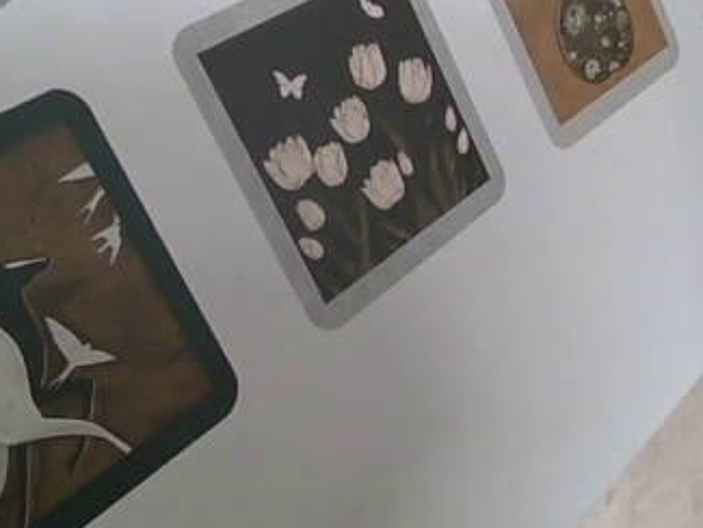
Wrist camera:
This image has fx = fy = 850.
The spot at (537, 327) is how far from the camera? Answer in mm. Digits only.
120
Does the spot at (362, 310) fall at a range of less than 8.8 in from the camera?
yes
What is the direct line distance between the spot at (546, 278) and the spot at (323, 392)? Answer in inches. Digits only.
1.6
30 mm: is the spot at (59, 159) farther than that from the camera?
yes
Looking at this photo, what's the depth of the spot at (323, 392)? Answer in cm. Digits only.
9.8
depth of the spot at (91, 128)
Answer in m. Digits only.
0.084
